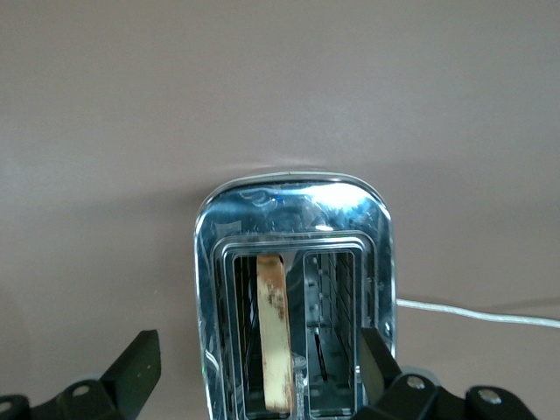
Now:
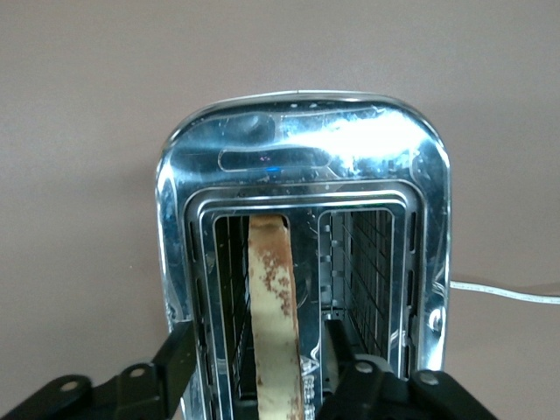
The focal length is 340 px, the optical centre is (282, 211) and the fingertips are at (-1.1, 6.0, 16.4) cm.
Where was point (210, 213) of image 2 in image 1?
[231, 253]
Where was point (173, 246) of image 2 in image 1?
[205, 275]
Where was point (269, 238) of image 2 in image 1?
[271, 270]
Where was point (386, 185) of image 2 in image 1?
[348, 235]
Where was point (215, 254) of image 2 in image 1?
[234, 281]
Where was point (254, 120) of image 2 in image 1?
[260, 193]
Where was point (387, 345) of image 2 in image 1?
[354, 347]
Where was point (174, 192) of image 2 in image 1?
[207, 239]
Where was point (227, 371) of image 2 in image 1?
[240, 365]
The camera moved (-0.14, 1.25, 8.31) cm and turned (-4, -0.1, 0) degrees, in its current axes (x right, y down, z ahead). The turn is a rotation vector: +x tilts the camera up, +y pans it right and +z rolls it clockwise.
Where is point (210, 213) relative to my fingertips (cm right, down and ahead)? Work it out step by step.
In image 1: (231, 253)
Lens distortion: small
Corrected for the turn = (231, 253) rotated by (4, 0.1, 0) degrees = (232, 229)
Parallax in x = 232 − 210 = 22 px
Pixels from centre = 232 − 282 = -50 px
Depth = (focal length × move right − pixels from centre × move ahead) / parallax = (340 × (-0.14) − (-50) × 8.31) / 22 = (-47.6 − (-415.5)) / 22 = 367.9 / 22 = 16.7 cm
Right of the camera = (x − centre x) × depth / focal length = (210 − 282) × 16.7 / 340 = -3.5 cm
Down from the camera = (y − centre y) × depth / focal length = (213 − 211) × 16.7 / 340 = 0.1 cm
Offset = (right, down, depth) − fingertips = (-3.5, 0.1, 16.7) − (-1.1, 6.0, 16.4) = (-2.4, -5.9, 0.3) cm
Is that point where the fingertips would close? no
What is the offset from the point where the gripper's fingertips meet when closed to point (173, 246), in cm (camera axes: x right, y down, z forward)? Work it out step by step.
In image 1: (205, 275)
Lens distortion: small
Corrected for the turn = (205, 275) rotated by (4, 0.1, 0) degrees = (206, 251)
Parallax in x = 206 − 173 = 33 px
Pixels from centre = 206 − 282 = -76 px
Depth = (focal length × move right − pixels from centre × move ahead) / parallax = (340 × (-0.14) − (-76) × 8.31) / 33 = (-47.6 − (-631.56)) / 33 = 583.96 / 33 = 17.7 cm
Right of the camera = (x − centre x) × depth / focal length = (173 − 282) × 17.7 / 340 = -5.7 cm
Down from the camera = (y − centre y) × depth / focal length = (246 − 211) × 17.7 / 340 = 1.8 cm
Offset = (right, down, depth) − fingertips = (-5.7, 1.8, 17.7) − (-1.1, 6.0, 16.4) = (-4.6, -4.2, 1.3) cm
Is that point where the fingertips would close? no
